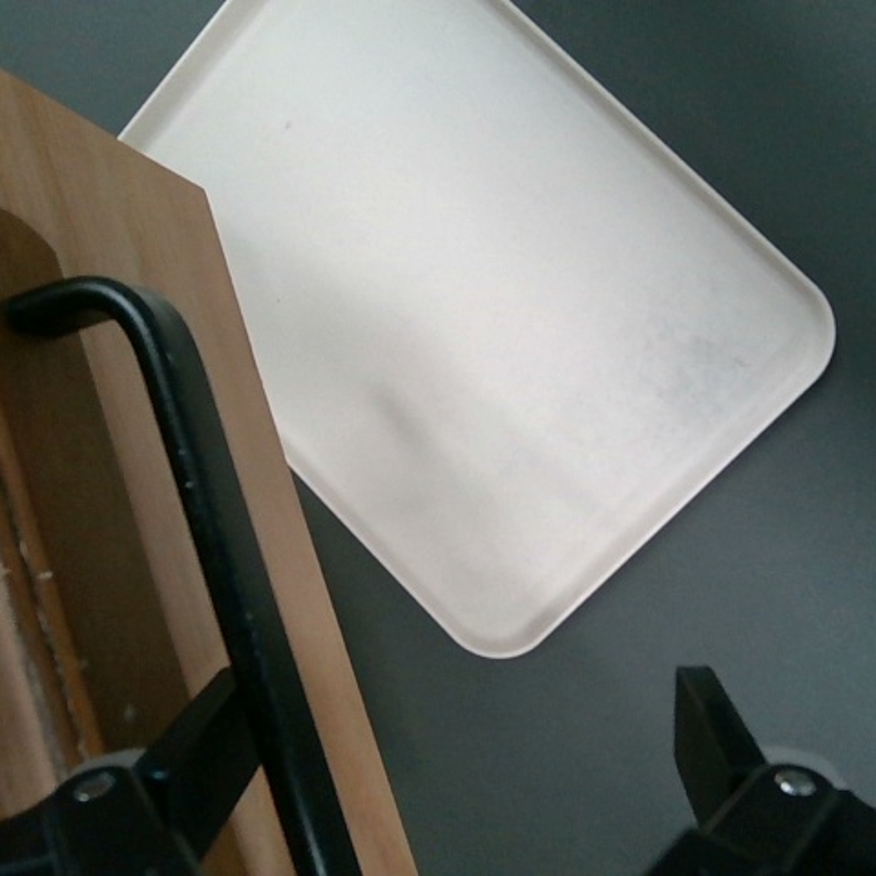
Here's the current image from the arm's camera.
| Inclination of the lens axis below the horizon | 75° |
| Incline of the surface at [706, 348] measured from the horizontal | 0° |
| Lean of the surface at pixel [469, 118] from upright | 90° |
